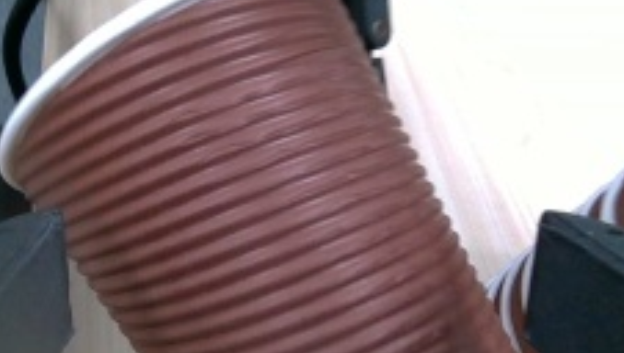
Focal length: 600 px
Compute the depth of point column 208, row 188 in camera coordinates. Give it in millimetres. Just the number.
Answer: 108
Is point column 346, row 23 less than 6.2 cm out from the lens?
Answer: No.
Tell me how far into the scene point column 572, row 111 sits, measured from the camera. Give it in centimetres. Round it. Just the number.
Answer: 35
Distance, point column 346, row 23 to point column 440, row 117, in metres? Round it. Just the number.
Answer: 0.20
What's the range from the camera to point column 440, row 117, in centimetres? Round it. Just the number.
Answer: 32
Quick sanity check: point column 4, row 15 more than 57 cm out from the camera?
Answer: Yes.
